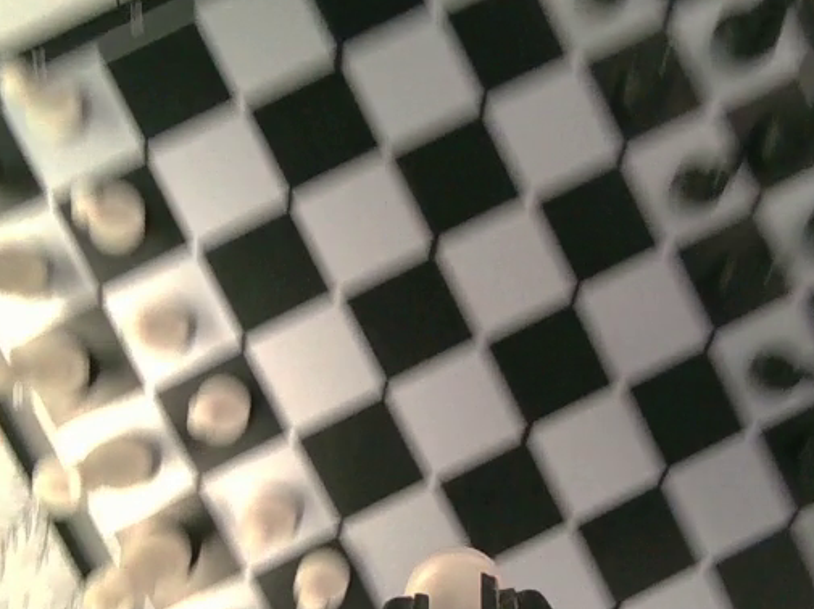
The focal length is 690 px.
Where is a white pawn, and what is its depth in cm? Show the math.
Pixel: (324, 571)
Edge pixels: (294, 587), (347, 587)
Span in the image = 347 − 294 = 53 px
Real span ≈ 1.6 cm
Distance from the camera = focal length × real span / span in the image = 690 × 1.6 / 53 = 20.8 cm
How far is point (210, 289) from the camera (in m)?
0.206
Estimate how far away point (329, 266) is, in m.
0.207
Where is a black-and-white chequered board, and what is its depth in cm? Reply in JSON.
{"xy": [424, 244], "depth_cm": 20.8}
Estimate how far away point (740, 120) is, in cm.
21.0
